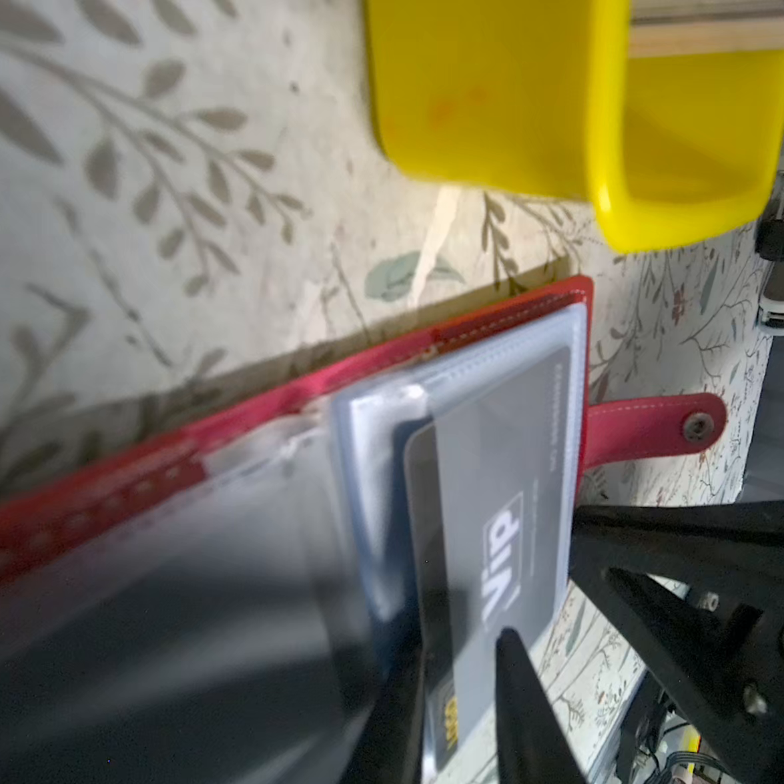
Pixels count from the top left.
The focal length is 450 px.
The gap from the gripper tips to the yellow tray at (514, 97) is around 3.7 in.
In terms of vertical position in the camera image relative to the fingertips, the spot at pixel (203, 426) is further up.
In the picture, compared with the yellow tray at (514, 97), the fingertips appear lower.
